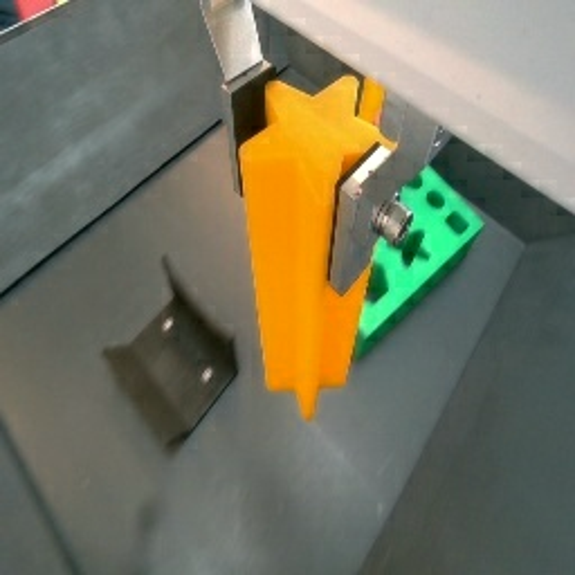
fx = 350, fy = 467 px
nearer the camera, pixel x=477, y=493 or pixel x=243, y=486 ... pixel x=477, y=493
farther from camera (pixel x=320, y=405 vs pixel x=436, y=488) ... pixel x=320, y=405
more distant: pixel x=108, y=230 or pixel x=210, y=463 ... pixel x=108, y=230
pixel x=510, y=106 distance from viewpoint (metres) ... 0.06
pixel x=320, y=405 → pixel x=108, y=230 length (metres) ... 0.37
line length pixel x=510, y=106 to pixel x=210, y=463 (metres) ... 0.39
